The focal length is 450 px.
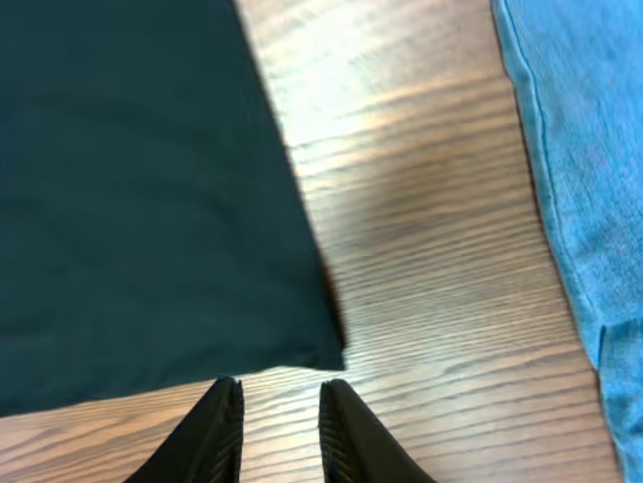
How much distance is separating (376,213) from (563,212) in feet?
0.301

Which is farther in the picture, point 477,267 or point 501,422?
point 501,422

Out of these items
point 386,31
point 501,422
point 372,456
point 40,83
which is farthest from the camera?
point 501,422

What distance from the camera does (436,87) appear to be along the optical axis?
237 mm

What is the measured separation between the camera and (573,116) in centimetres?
21.9

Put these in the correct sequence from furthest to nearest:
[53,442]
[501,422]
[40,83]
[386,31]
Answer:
[53,442], [501,422], [40,83], [386,31]

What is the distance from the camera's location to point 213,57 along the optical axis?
0.794 ft

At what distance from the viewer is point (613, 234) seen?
0.232 meters

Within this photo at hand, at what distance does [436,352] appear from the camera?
28.2 centimetres

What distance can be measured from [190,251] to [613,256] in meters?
0.229

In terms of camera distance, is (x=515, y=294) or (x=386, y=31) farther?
(x=515, y=294)

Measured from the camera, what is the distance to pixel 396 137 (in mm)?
246

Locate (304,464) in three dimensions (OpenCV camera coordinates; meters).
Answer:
(-0.012, 0.157, 0.318)

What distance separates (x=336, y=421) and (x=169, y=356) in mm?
252

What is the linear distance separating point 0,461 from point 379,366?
0.330 meters

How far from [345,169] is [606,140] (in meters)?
0.124

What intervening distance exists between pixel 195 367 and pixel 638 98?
11.37 inches

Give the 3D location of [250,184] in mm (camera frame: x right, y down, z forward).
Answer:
(-42, -33, 261)

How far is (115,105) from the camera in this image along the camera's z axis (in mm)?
254

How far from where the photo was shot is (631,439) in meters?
0.259

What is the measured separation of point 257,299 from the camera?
0.282 m

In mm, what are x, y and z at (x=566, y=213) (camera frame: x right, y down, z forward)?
(119, -14, 231)

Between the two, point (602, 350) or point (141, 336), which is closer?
point (602, 350)
